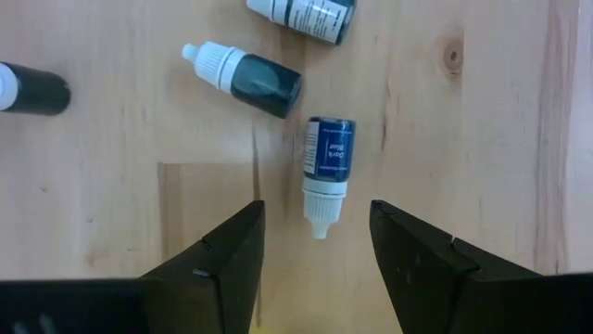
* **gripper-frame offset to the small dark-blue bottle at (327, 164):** 2 mm to the right, 17 mm up, 9 mm forward
